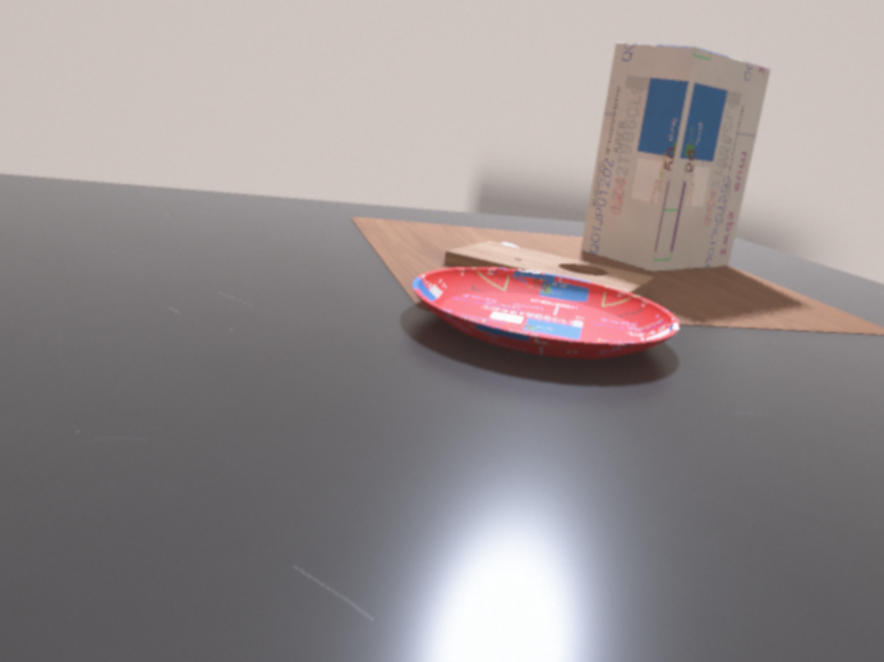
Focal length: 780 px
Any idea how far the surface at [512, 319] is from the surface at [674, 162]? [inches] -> 12.1 inches.
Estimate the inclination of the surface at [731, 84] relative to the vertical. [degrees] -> 0 degrees.
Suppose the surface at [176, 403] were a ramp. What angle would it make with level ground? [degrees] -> 0 degrees.
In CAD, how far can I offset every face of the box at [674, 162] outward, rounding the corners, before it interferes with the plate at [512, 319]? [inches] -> 7.4 inches.
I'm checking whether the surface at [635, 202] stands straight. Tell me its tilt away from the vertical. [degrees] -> 0 degrees.
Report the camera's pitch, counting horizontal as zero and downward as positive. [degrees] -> 17 degrees.
